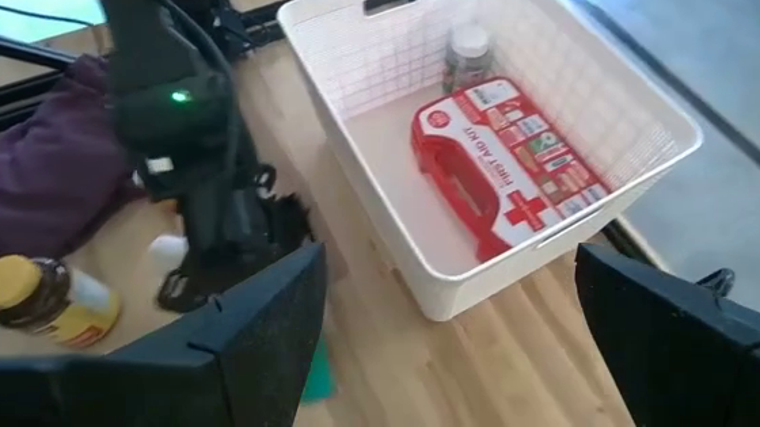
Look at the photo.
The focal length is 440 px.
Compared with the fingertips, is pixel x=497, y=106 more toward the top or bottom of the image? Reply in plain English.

Pixel x=497, y=106 is closer to the top edge than the fingertips.

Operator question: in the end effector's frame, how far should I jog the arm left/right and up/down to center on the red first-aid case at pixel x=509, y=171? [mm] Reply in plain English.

To line the gripper up with the red first-aid case at pixel x=509, y=171 in its own frame, it should move 100mm right and 123mm down.

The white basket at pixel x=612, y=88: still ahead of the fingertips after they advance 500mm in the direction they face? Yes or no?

no

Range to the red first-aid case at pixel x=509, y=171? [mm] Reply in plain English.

Measured from the camera, the red first-aid case at pixel x=509, y=171 is 540mm away.

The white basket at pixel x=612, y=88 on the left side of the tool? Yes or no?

no

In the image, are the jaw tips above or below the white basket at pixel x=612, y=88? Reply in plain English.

The jaw tips appear below the white basket at pixel x=612, y=88 in the image.

